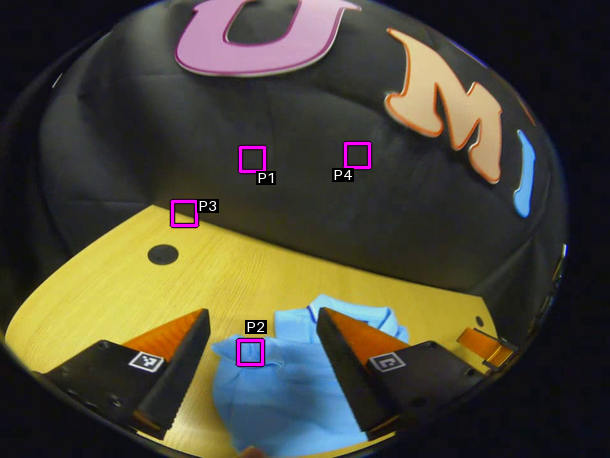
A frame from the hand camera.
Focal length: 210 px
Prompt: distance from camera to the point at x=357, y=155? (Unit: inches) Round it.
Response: 10 in

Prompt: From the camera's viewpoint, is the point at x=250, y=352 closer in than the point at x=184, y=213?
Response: yes

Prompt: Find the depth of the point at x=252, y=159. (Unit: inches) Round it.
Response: 11 in

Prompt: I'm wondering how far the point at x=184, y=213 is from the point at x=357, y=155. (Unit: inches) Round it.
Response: 13 in

